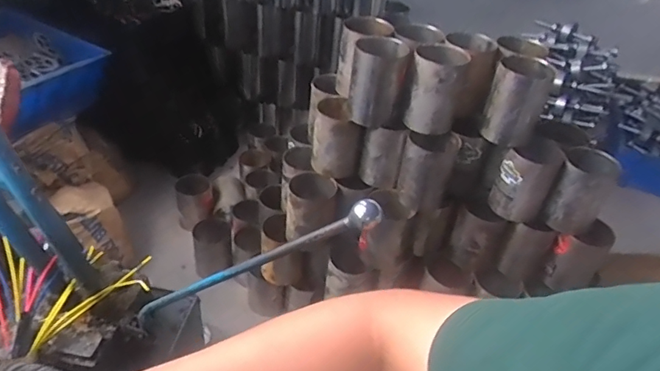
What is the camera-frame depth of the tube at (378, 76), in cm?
85.8
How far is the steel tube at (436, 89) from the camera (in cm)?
84.7
